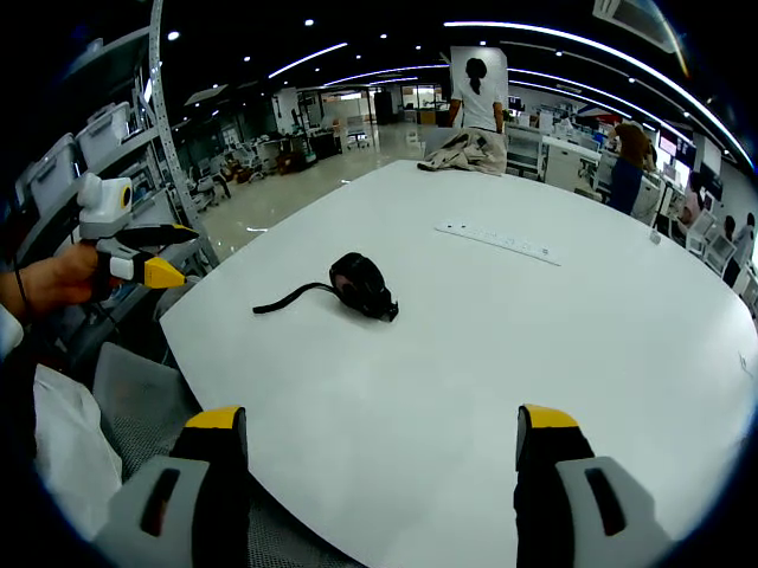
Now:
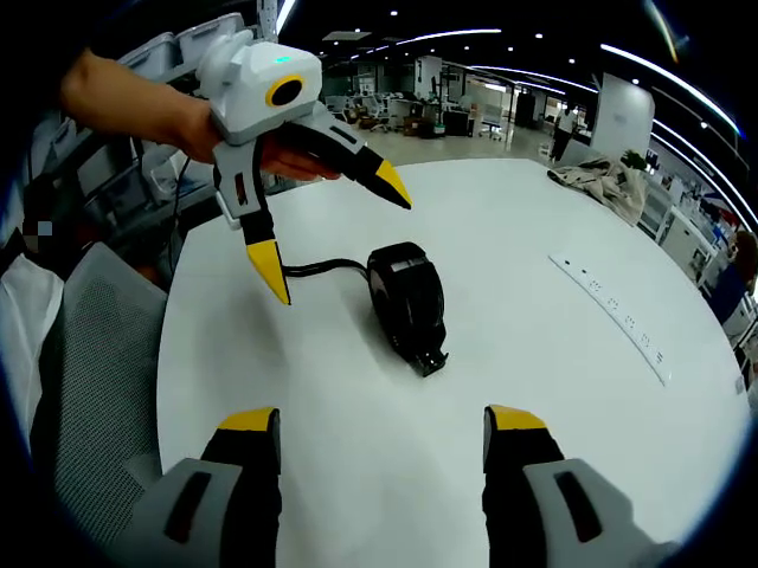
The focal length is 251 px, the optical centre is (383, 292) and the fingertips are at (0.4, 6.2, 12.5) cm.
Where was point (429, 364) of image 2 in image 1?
[390, 312]
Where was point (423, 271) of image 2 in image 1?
[365, 263]
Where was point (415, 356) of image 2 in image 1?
[381, 312]
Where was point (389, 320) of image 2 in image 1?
[356, 299]
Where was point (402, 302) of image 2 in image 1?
[361, 284]
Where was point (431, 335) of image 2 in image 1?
[383, 297]
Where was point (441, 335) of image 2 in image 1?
[388, 294]
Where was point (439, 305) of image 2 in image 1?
[380, 277]
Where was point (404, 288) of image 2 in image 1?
[360, 275]
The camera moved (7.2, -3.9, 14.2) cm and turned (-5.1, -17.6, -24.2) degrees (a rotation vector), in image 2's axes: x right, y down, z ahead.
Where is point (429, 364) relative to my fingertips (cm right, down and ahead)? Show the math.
Same point in image 1: (390, 312)
Lens distortion: small
Corrected for the turn = (390, 312) rotated by (5.1, 17.6, 24.2) degrees = (463, 308)
Shift in y = 308 - 364 = -56 px
Pixels from centre = 308 - 292 = 16 px
Depth = (focal length * move down - pixels from centre * move ahead) / shift = (251 * (-3.9) - 16 * 14.2) / (-56) = (-978.9 - 227.2) / (-56) = -1206.1 / (-56) = 21.5 cm
Right of the camera ~ 4.2 cm
Down from the camera ~ 6.5 cm
Offset = (right, down, depth) - fingertips = (4.2, 6.5, 21.5) - (0.4, 6.2, 12.5) = (3.8, 0.3, 9.0) cm
Between the fingers? no
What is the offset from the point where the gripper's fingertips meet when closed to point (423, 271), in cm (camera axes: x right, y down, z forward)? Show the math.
Same point in image 1: (365, 263)
Lens distortion: small
Corrected for the turn = (365, 263) rotated by (5.1, 17.6, 24.2) degrees = (461, 251)
Shift in x = 461 - 423 = 38 px
Pixels from centre = 461 - 383 = 78 px
Depth = (focal length * move right - pixels from centre * move ahead) / shift = (251 * 7.2 - 78 * 14.2) / 38 = (1807.2 - 1107.6) / 38 = 699.6 / 38 = 18.4 cm
Right of the camera = (x - centre x) * depth / focal length = (423 - 383) * 18.4 / 251 = 2.9 cm
Down from the camera = (y - centre y) * depth / focal length = (271 - 292) * 18.4 / 251 = -1.5 cm
Offset = (right, down, depth) - fingertips = (2.9, -1.5, 18.4) - (0.4, 6.2, 12.5) = (2.5, -7.7, 5.9) cm
Between the fingers? no
